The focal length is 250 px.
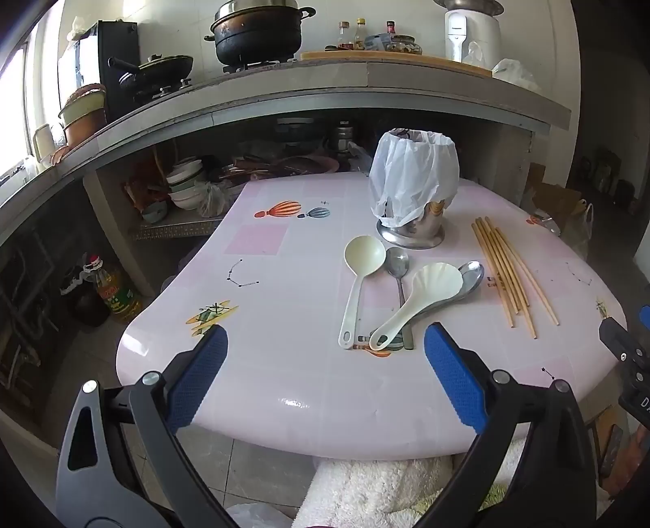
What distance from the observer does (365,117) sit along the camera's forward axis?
0.886 metres

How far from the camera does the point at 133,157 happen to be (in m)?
0.763

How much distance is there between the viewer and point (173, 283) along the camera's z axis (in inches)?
13.01

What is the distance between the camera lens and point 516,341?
0.223 meters

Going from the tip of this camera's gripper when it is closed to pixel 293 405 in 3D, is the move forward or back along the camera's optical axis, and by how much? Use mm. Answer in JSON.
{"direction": "forward", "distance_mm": 62}

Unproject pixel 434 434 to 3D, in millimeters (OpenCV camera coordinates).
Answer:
(93, 150, 159)

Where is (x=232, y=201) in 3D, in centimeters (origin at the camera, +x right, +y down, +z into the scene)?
(-31.2, -18.9, 77.6)

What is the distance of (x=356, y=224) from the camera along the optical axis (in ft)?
1.449

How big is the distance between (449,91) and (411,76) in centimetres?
9.1

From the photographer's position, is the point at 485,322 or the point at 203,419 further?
the point at 485,322

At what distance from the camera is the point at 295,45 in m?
0.550

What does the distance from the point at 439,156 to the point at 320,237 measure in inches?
8.98

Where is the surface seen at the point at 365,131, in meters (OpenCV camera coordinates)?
(0.157, -0.512, 0.905)

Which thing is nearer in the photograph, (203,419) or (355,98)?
(203,419)

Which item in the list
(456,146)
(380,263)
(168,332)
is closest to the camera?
(168,332)

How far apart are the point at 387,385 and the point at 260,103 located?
59.3 cm

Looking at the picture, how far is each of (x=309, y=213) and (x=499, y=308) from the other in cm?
37.1

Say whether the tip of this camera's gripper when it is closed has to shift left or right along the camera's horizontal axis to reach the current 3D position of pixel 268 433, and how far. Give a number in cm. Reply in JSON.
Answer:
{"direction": "left", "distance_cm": 5.0}

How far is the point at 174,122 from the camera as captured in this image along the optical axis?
465 mm

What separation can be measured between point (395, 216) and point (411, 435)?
0.286 metres

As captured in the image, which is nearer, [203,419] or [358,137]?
[203,419]

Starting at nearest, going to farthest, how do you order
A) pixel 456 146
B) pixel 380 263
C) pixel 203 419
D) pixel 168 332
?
pixel 203 419
pixel 168 332
pixel 380 263
pixel 456 146

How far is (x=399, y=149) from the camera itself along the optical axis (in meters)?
0.292

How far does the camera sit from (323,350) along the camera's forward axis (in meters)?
0.244

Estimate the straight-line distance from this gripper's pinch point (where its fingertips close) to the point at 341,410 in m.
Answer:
0.113

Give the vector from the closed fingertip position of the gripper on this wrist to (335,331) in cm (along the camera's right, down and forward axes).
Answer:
(1.0, 4.5, 13.5)

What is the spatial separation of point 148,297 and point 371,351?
1164 millimetres
